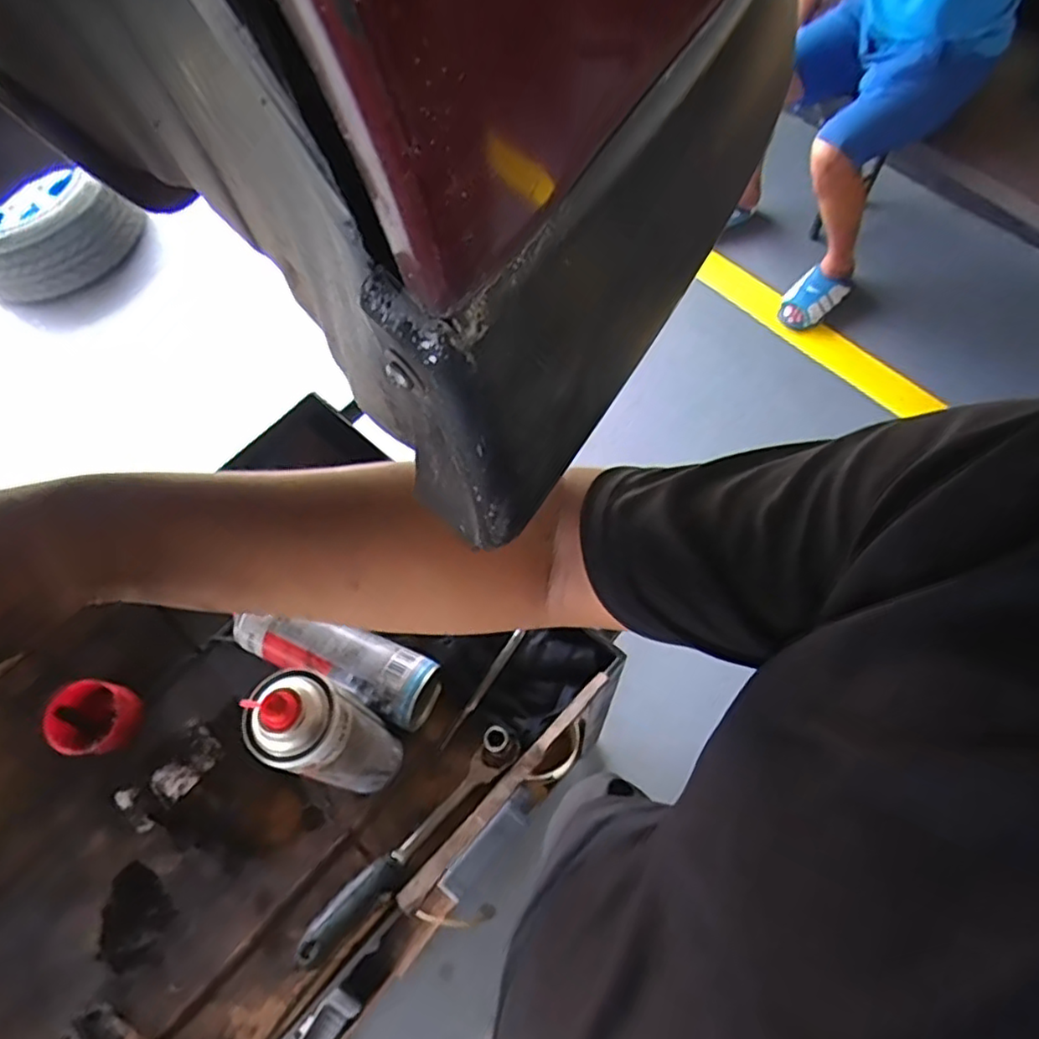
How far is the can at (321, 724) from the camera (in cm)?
51.9
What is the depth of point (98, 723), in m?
0.600
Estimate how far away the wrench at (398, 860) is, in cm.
56.0
